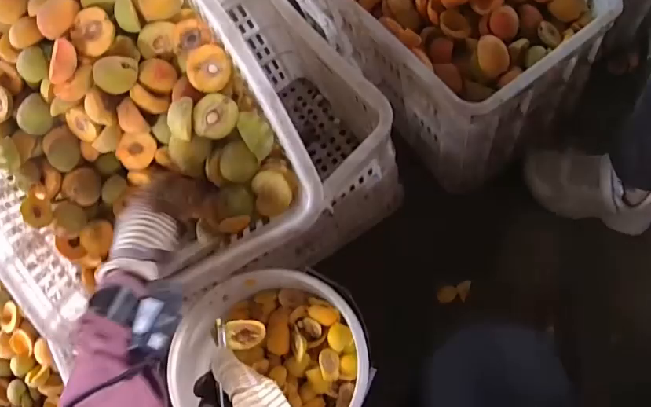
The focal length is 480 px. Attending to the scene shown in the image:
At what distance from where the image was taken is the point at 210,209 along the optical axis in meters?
0.553

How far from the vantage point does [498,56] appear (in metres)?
0.593

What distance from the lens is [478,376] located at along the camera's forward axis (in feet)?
1.201

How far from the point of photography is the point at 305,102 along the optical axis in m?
0.907

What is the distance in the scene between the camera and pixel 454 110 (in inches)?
22.56

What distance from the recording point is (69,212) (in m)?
0.564

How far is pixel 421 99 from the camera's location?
2.200ft

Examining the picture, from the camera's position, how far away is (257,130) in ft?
1.706
